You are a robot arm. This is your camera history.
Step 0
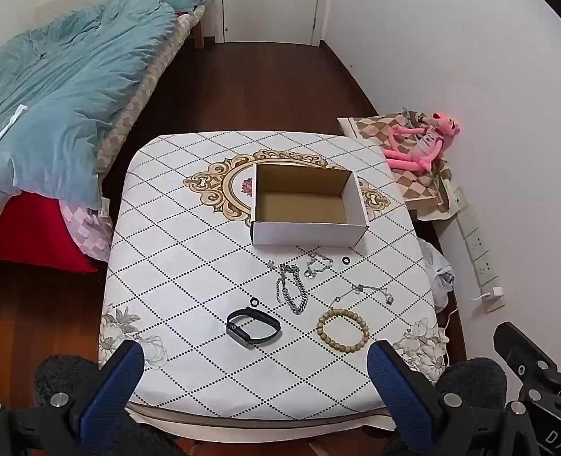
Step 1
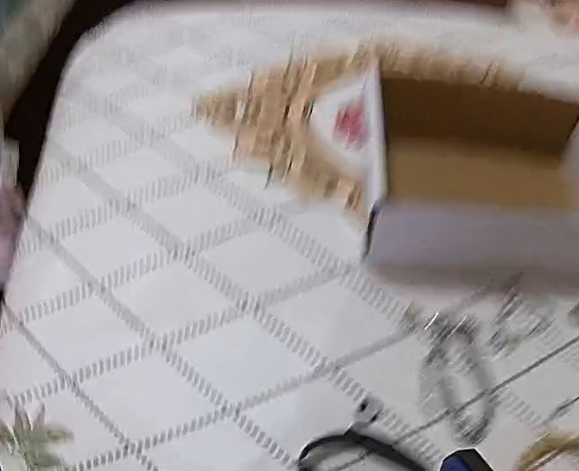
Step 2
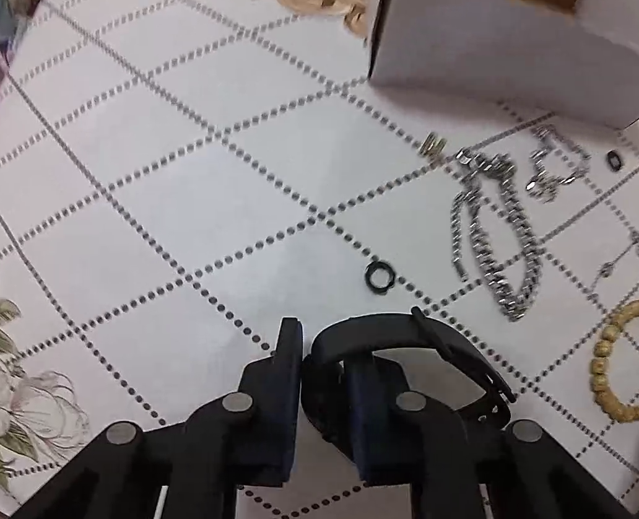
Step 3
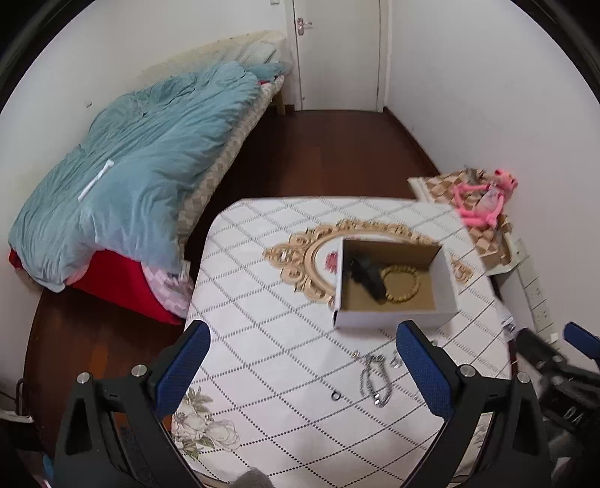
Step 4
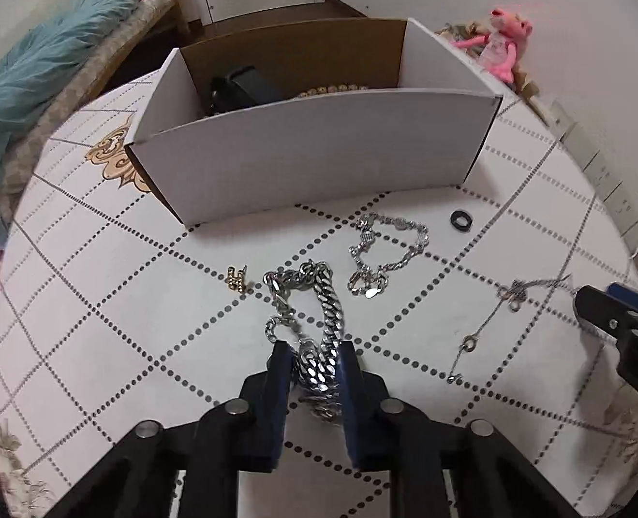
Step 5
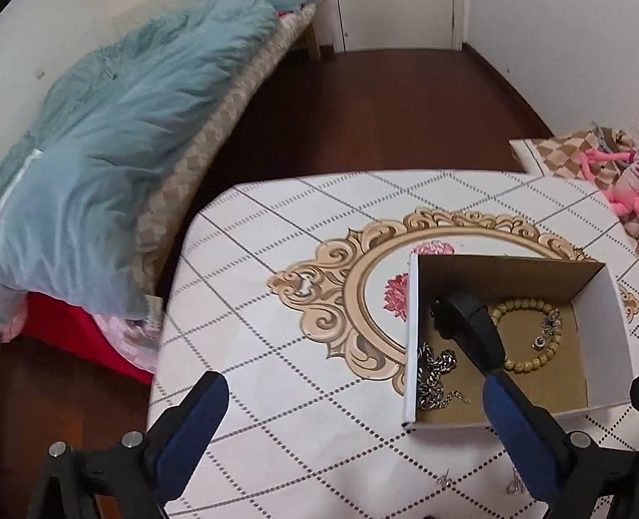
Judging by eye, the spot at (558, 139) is 26 inches from the camera.
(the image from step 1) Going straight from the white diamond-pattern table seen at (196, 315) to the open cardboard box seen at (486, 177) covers 9 inches.
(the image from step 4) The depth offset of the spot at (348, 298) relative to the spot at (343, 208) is -1 inch.
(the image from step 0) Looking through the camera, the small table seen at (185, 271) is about 16 inches away.
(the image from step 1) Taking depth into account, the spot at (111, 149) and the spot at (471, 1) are 48 inches apart.
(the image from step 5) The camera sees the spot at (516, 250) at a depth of 11 inches.
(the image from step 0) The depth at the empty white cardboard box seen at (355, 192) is 18 inches.
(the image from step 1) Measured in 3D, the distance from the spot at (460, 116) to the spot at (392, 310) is 6 inches.
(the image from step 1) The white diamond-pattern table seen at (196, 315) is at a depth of 13 inches.
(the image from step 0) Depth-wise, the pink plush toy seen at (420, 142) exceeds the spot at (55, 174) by 20 inches.
